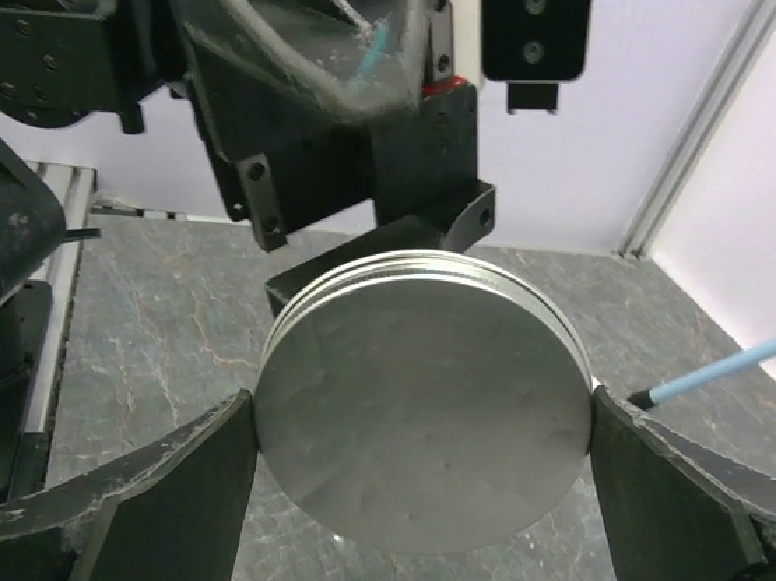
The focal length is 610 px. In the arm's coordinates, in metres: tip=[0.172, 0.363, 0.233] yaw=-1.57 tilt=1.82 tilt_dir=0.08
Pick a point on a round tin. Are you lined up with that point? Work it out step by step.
Round tin: at (428, 405)
Where the gripper would land if lowered straight down: (424, 405)
Error right in the picture ≈ -0.002 m
Error up in the picture ≈ -0.010 m
Picture right, in the arm's axes = (cos(yaw), sin(yaw)) = (cos(-1.57), sin(-1.57)) = (0.001, -1.000)
Picture up, in the arm's axes = (-sin(yaw), cos(yaw)) = (1.000, 0.001)
Move = error right × picture right + error up × picture up = -0.002 × (0.001, -1.000) + (-0.010) × (1.000, 0.001) = (-0.010, 0.002) m
Goal = tip + move = (0.172, 0.363) + (-0.010, 0.002) = (0.162, 0.365) m
Length of the move = √((-0.010)² + 0.002²) = 0.010 m
Lined up (within 0.02 m)? 0.010 < 0.02, so yes
